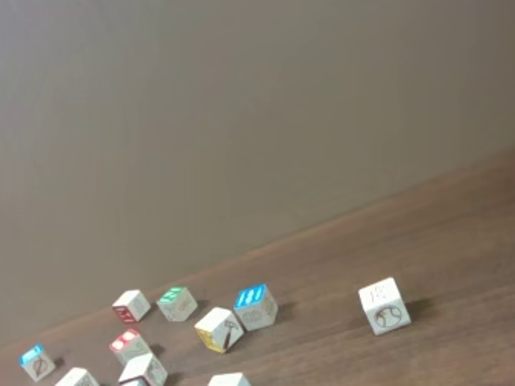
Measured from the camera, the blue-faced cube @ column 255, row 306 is 47.4 cm away.
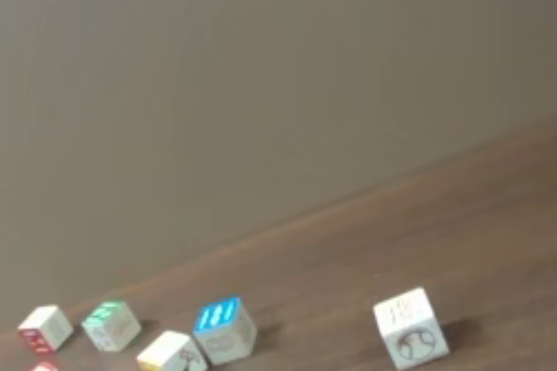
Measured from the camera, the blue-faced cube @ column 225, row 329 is 47.4 cm away.
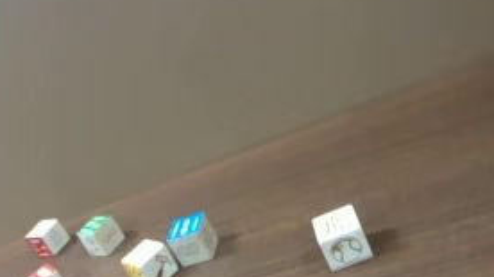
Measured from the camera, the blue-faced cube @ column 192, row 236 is 47.3 cm away.
